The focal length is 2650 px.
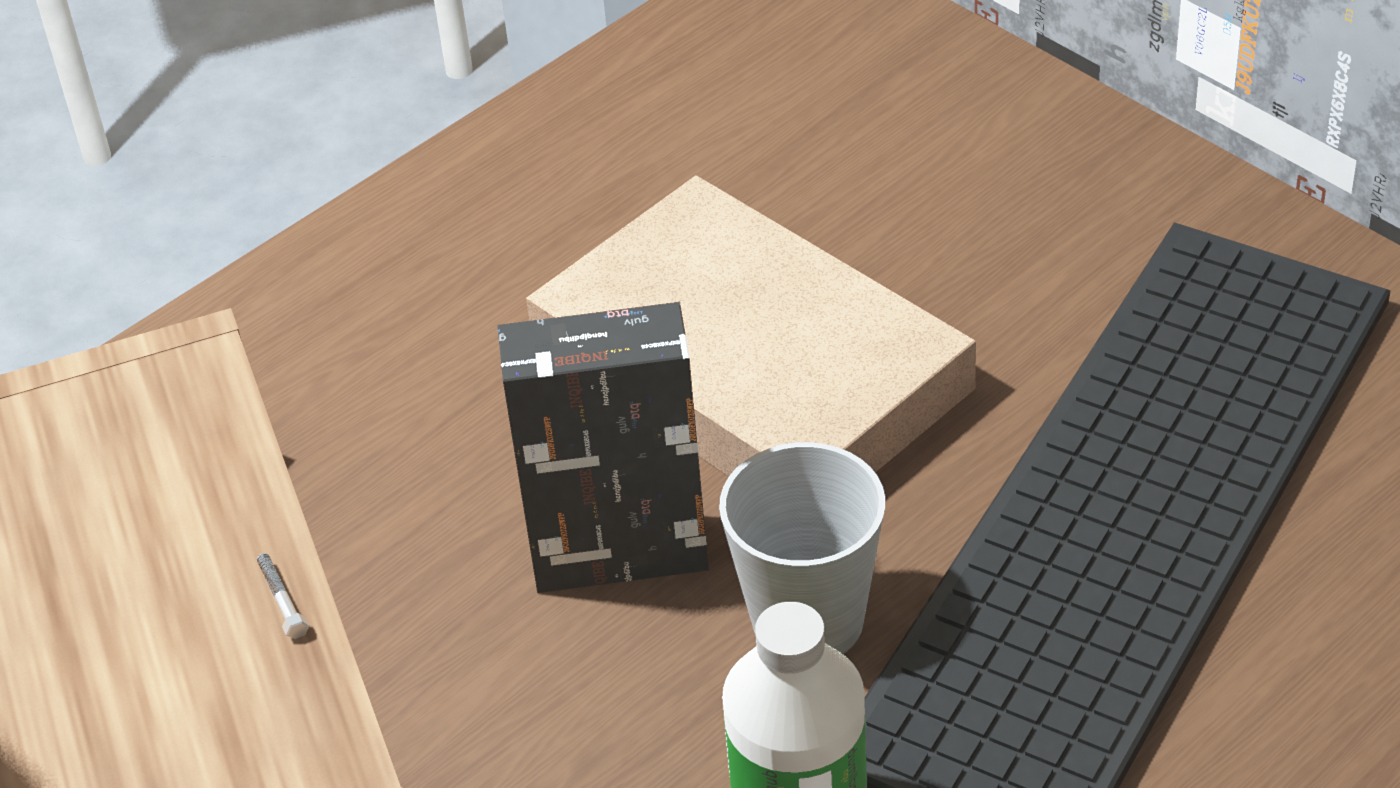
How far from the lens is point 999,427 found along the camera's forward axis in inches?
57.05

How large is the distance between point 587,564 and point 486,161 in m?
0.354

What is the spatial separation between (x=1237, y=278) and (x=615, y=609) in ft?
1.335

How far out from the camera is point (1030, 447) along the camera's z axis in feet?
4.653

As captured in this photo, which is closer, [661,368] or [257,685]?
[257,685]

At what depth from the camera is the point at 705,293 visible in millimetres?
1481

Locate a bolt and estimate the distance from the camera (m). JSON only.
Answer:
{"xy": [292, 618], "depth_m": 0.949}

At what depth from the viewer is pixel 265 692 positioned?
937mm

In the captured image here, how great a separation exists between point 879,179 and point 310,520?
0.410 meters

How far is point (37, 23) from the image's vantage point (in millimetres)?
2864

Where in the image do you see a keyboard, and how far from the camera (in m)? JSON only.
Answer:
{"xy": [1120, 525], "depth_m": 1.372}

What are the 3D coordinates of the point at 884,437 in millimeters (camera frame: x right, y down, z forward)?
(99, 23, 1419)

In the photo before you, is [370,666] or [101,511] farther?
[370,666]

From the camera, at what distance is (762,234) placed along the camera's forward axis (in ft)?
4.963

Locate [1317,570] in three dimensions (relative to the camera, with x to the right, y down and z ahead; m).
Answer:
(0.318, 0.091, 1.365)

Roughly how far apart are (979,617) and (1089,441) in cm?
13.6

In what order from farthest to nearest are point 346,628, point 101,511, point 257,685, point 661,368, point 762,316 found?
1. point 762,316
2. point 346,628
3. point 661,368
4. point 101,511
5. point 257,685

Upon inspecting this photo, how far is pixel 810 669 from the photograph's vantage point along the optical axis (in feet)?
3.823

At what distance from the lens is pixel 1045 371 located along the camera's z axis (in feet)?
4.845
